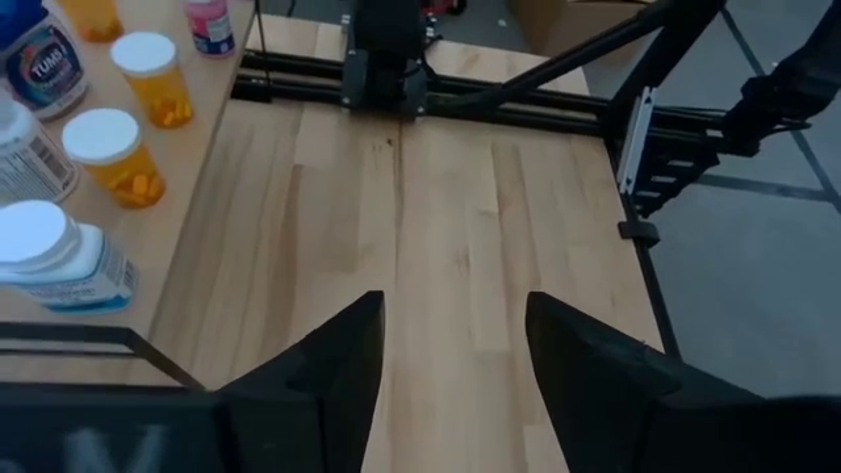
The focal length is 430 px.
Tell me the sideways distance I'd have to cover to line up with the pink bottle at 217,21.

Left 21 cm

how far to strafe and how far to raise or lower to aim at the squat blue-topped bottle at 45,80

Left 31 cm, then up 6 cm

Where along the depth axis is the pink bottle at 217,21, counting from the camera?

40 cm

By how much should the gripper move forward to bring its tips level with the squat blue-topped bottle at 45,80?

26 cm

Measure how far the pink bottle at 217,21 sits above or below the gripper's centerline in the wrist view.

Up 12 cm

